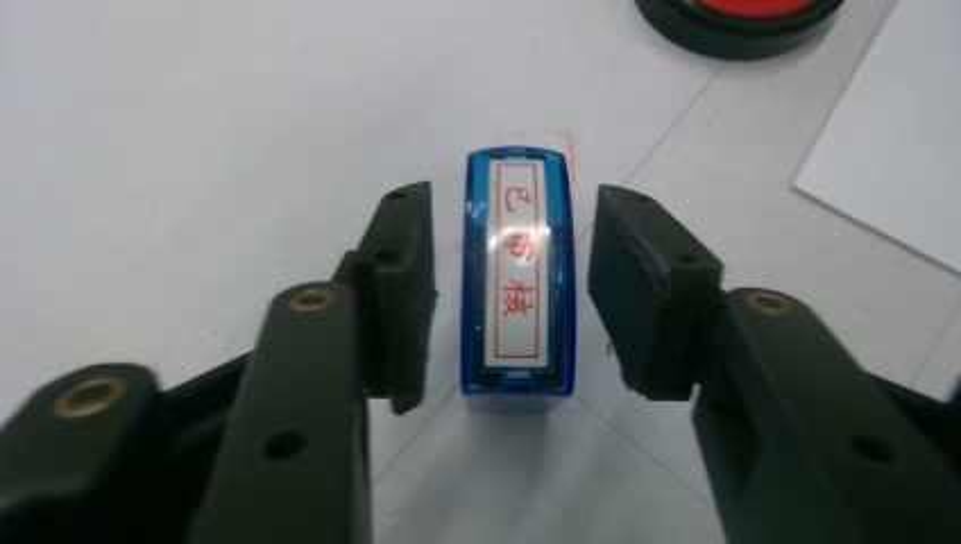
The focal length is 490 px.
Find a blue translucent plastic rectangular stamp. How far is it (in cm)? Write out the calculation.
Pixel: (517, 327)
Edges: (519, 148), (519, 393)
Span in the image = 393 - 148 = 245 px
True span ≈ 5.0 cm
Depth = focal length * true span / span in the image = 490 * 5.0 / 245 = 10.0 cm
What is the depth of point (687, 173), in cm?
15.0
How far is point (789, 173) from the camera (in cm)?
14.9
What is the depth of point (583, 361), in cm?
13.4
